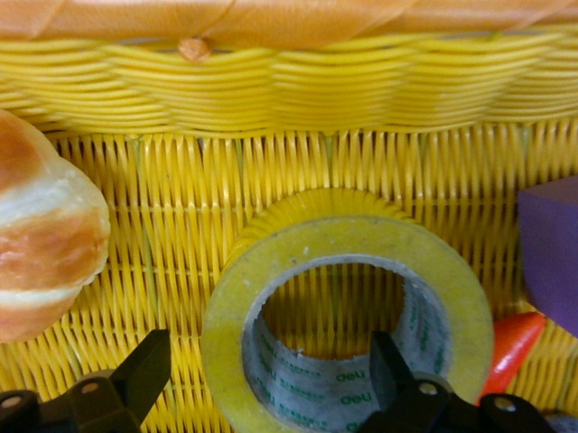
Prompt: Which one is more distant from the lens: pixel x=207, y=369 or pixel x=208, y=197? Answer in JSON.
Response: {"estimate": "pixel x=208, y=197"}

Prompt: Which one is more distant from the lens: pixel x=290, y=45 or the bread roll at x=46, y=234? Answer in JSON.
Response: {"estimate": "bread roll at x=46, y=234"}

Prompt: Which one is more distant from the lens: pixel x=294, y=209 or the tape at x=343, y=240? Answer in JSON.
Response: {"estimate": "pixel x=294, y=209"}

Prompt: Compute the norm of the vector from the tape at x=343, y=240 to the bread roll at x=46, y=234. Measure in cm. Answer in JSON.
Response: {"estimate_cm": 10.4}

Prompt: Can you tell how far pixel x=48, y=151 is from the camera, in cm? Answer in JSON.
Response: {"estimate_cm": 13.0}

Prompt: How far is pixel x=200, y=100 from where the picture was taken, in cm? Answer in JSON.
Response: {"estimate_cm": 12.8}

Prompt: how far between pixel x=207, y=369 and pixel x=200, y=100
Measure in cm. Answer in JSON.
Response: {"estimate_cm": 10.0}

